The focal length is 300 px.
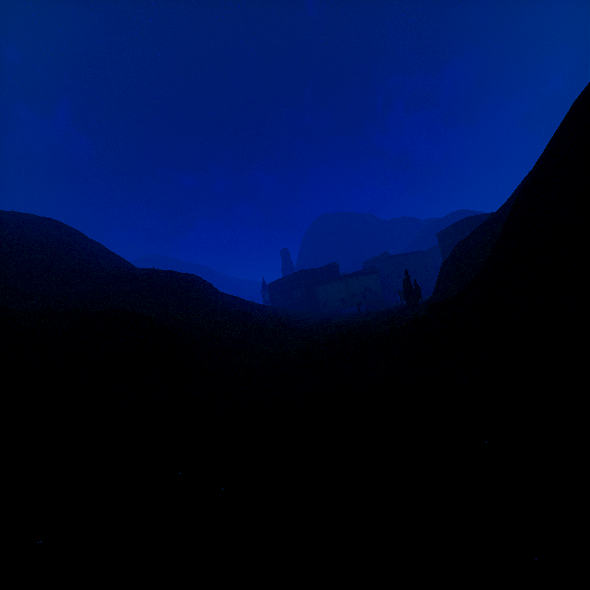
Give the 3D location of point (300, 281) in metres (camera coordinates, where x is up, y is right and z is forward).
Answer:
(3.06, 1.16, 67.62)

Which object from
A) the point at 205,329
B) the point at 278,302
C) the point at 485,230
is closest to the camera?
the point at 205,329

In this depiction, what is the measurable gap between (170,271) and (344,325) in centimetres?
2146

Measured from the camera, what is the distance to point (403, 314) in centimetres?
2745

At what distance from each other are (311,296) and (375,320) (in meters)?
40.1

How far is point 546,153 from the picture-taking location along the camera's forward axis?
8758 mm

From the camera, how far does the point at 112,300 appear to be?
958 inches

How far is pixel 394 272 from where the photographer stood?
244 ft

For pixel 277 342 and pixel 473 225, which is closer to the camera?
pixel 277 342

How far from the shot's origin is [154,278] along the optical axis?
31062mm

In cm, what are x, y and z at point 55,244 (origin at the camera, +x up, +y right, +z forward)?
(567, -2699, 3328)

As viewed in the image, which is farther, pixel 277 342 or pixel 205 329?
pixel 277 342

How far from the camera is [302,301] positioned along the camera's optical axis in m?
67.8

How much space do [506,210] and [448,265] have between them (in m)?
6.30

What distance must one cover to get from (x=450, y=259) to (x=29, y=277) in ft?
118

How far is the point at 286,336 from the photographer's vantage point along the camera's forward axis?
24.3 metres

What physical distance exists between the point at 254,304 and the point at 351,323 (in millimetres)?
21889

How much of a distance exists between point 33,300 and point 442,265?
33712mm

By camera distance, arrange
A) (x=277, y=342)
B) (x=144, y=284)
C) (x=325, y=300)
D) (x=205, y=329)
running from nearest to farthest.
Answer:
(x=205, y=329) < (x=277, y=342) < (x=144, y=284) < (x=325, y=300)

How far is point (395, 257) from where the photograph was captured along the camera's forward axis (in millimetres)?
74938

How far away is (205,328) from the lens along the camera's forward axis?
65.8 ft

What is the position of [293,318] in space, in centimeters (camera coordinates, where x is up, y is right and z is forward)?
(-341, -20, 4278)
